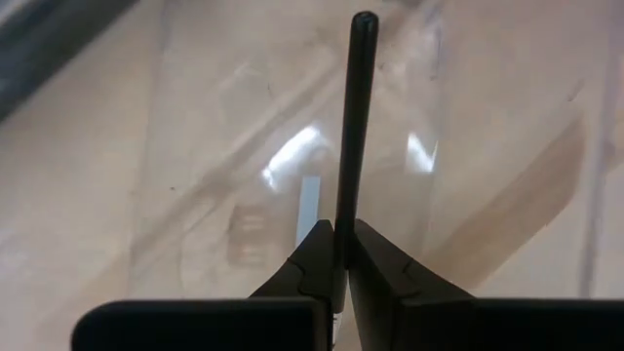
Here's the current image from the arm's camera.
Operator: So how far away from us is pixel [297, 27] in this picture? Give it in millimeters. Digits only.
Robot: 163
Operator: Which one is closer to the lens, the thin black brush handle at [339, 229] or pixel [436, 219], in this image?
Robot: thin black brush handle at [339, 229]
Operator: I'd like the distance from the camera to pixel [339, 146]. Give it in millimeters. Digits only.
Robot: 160
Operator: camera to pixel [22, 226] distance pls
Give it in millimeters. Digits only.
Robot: 165
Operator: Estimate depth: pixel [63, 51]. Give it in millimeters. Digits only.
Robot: 164
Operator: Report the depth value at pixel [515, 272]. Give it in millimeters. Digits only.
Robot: 157
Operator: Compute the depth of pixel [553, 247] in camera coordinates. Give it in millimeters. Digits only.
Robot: 156
